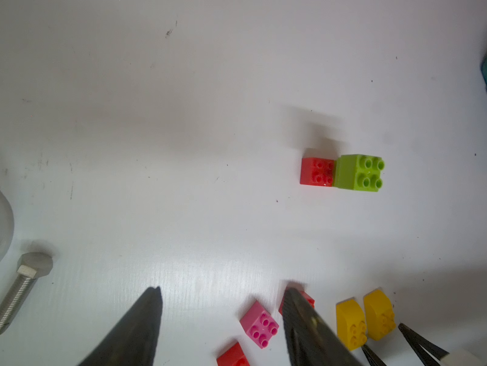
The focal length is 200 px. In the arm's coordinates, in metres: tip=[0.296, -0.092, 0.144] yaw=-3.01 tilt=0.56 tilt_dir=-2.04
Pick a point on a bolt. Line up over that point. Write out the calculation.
Bolt: pixel (16, 291)
Spot straight below the gripper: (181, 231)
Error right in the picture ≈ -0.137 m
Error up in the picture ≈ -0.033 m
Picture right, in the arm's axes = (cos(yaw), sin(yaw)) = (cos(-3.01), sin(-3.01)) = (-0.991, -0.131)
Picture up, in the arm's axes = (-sin(yaw), cos(yaw)) = (0.131, -0.991)
Move = error right × picture right + error up × picture up = -0.137 × (-0.991, -0.131) + (-0.033) × (0.131, -0.991) = (0.131, 0.051) m
Goal = tip + move = (0.296, -0.092) + (0.131, 0.051) = (0.427, -0.041) m
Length of the move = √(0.131² + 0.051²) = 0.141 m
Lined up to begin with (within 0.02 m)? 0.141 ≥ 0.02, so no
